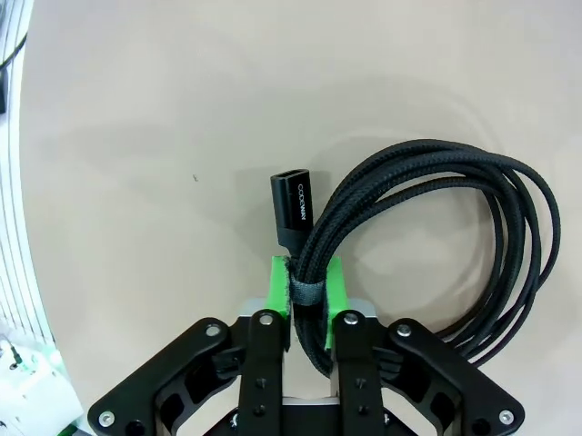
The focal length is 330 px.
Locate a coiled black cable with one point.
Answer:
[510, 235]

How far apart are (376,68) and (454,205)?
0.076 meters

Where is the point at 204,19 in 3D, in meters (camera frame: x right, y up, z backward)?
(-0.043, 0.101, -0.135)

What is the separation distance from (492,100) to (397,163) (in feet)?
0.223

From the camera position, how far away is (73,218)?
0.578 ft

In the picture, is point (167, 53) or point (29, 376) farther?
point (29, 376)

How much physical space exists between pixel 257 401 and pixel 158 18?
0.174 metres

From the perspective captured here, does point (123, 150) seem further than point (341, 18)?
Yes

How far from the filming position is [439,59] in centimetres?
12.9

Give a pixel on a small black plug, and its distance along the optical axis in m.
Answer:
(294, 203), 0.132 m

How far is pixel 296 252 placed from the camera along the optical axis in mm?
139

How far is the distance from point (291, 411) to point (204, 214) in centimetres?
11.4

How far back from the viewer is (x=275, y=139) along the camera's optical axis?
0.491 feet

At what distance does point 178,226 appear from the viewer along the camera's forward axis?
16.9 centimetres

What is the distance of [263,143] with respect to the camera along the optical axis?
151 millimetres

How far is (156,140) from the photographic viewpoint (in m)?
0.156

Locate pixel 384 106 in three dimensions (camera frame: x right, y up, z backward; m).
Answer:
(0.042, 0.054, -0.139)

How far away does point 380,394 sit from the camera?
7.7 centimetres

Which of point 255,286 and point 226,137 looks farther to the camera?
point 255,286
